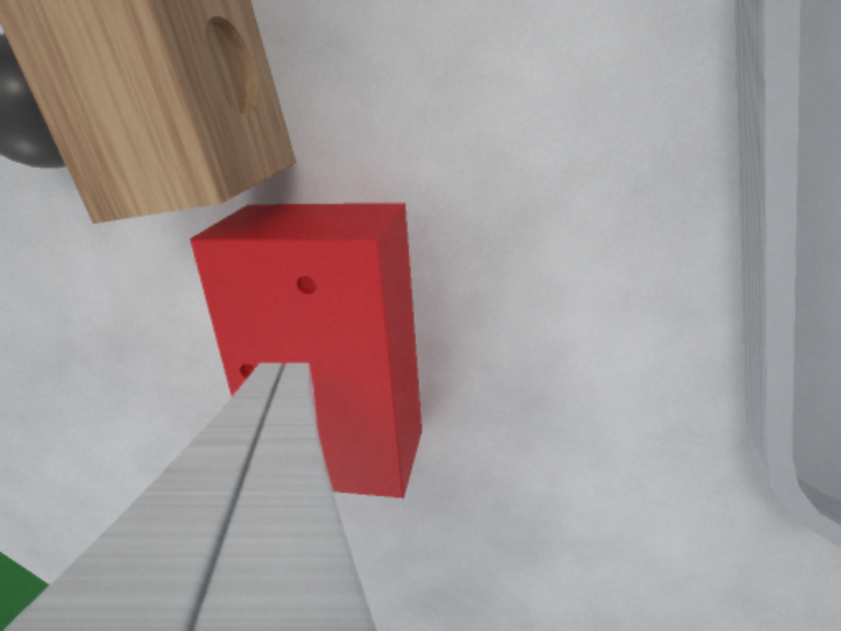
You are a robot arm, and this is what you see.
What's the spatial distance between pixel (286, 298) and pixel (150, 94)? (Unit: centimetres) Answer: 6.2 centimetres
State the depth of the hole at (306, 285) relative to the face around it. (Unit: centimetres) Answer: 0.3 centimetres
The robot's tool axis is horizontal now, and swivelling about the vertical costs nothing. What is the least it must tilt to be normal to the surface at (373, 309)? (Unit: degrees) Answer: 90 degrees
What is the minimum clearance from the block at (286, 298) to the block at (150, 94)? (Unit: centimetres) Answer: 1.1 centimetres
